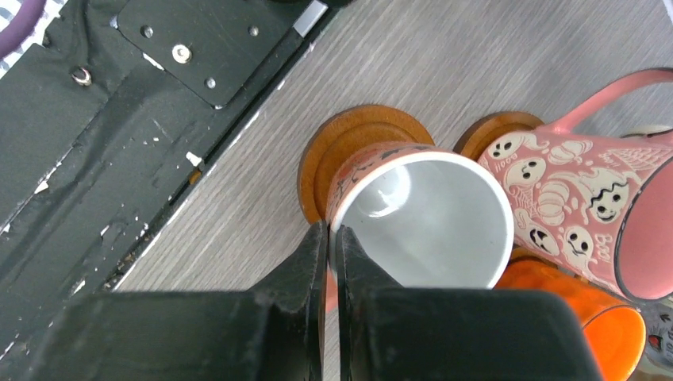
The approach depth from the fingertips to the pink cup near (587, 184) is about 38 mm.
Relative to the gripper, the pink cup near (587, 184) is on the right.
